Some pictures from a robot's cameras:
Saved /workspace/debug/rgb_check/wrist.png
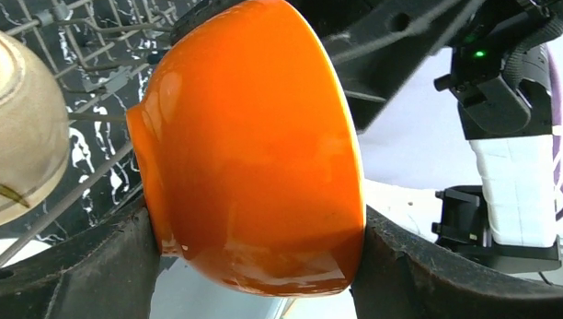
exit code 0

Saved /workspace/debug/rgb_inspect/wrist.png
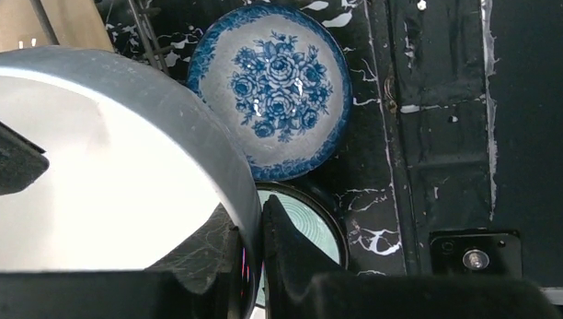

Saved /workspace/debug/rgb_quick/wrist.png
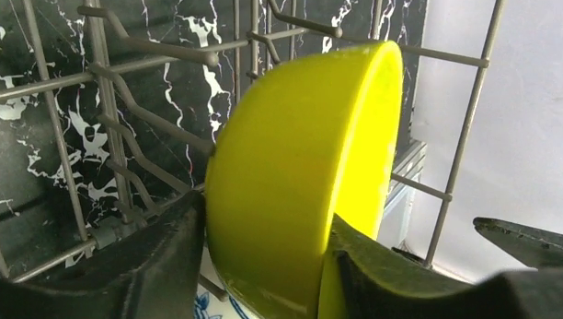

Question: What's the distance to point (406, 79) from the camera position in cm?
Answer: Maybe 59.6 cm.

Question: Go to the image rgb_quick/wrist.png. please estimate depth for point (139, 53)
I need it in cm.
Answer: Roughly 23.5 cm.

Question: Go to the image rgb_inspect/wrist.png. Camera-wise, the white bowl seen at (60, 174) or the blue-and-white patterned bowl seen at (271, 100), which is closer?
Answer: the white bowl

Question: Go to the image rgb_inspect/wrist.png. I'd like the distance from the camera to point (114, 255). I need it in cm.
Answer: It's roughly 15.6 cm from the lens.

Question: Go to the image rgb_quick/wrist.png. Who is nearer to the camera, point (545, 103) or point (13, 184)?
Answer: Point (13, 184), I think.

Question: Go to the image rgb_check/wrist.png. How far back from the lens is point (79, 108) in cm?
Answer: It's roughly 38.5 cm from the lens.

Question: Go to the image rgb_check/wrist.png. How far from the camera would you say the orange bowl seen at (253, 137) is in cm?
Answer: About 10.3 cm from the camera.

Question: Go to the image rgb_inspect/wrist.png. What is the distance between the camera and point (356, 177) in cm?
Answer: It's about 35.2 cm away.

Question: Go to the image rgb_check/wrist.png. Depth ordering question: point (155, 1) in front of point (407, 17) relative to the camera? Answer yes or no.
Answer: No

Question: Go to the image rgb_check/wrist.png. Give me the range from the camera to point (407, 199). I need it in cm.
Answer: It's about 49.8 cm away.

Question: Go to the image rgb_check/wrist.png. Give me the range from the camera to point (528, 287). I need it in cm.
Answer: It's 6.2 cm away.

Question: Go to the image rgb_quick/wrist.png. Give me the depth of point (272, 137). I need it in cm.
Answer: I'd say 10.8 cm.

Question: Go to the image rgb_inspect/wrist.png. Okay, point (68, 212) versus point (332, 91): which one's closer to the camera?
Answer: That would be point (68, 212).

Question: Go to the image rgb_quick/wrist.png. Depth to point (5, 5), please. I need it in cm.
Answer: Close to 17.3 cm.

